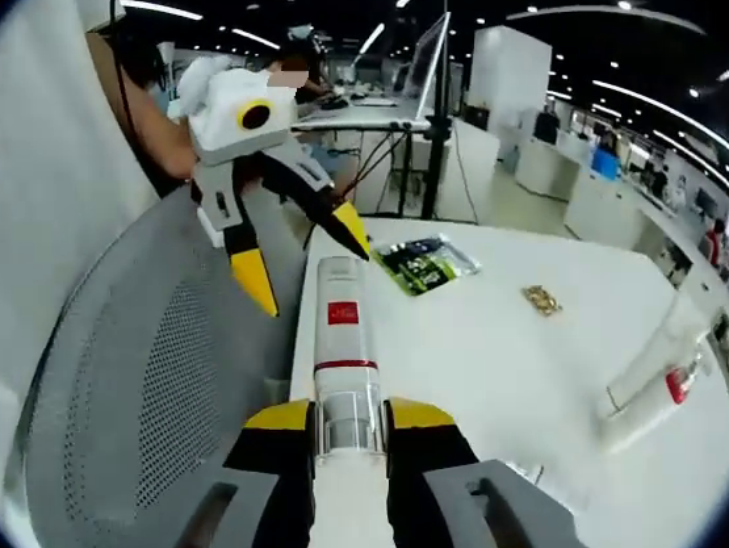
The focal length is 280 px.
As for pixel (536,141) and pixel (338,319), the farther away is pixel (536,141).
Of pixel (411,209) and pixel (445,103), the shallower in depth is pixel (445,103).
The range from the camera to pixel (551,304) is 0.376 m.
From the camera's viewpoint, the farther of pixel (554,99) and pixel (436,157) is pixel (554,99).
